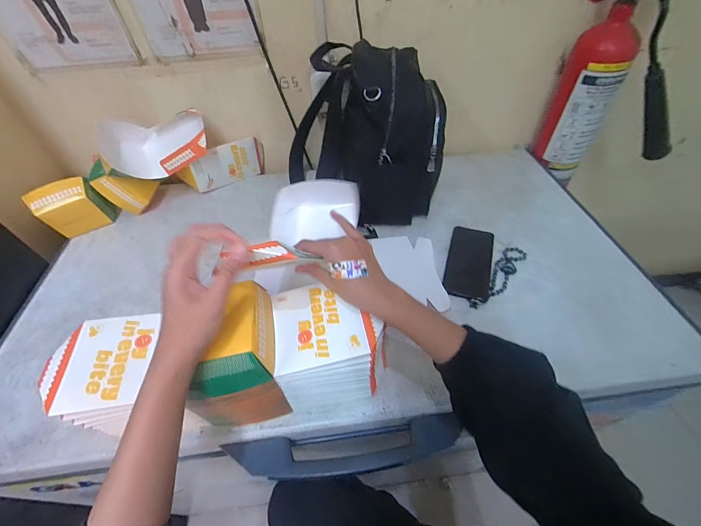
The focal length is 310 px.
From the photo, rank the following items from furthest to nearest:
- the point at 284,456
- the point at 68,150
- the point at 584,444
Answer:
1. the point at 68,150
2. the point at 284,456
3. the point at 584,444

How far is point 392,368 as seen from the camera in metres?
0.454

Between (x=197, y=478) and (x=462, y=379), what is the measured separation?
1.087 metres

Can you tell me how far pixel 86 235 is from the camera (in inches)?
26.40

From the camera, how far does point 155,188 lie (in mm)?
702

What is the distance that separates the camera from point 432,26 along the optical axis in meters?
0.640

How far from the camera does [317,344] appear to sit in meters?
0.350

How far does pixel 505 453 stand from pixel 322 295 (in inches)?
10.66

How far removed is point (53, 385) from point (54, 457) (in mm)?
169

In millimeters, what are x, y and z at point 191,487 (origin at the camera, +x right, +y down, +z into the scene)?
(-518, 732, 1021)

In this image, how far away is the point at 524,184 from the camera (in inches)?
27.89

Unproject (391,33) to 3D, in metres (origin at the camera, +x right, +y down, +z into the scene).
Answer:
(0.085, -0.471, 0.644)

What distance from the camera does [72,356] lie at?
1.118 feet

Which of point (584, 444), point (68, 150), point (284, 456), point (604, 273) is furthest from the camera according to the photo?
point (68, 150)

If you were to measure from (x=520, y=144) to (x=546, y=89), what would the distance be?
0.139 meters

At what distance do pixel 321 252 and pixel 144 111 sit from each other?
62.3cm

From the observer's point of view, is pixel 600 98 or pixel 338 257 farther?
pixel 600 98

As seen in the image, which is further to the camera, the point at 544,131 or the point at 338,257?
the point at 544,131

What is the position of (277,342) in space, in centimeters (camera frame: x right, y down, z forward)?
(-8.4, 9.1, 35.9)

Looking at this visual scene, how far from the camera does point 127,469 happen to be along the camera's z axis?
0.784 ft

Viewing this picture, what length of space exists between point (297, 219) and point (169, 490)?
0.341 meters

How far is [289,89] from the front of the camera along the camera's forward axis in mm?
688

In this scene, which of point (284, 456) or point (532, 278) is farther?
point (532, 278)
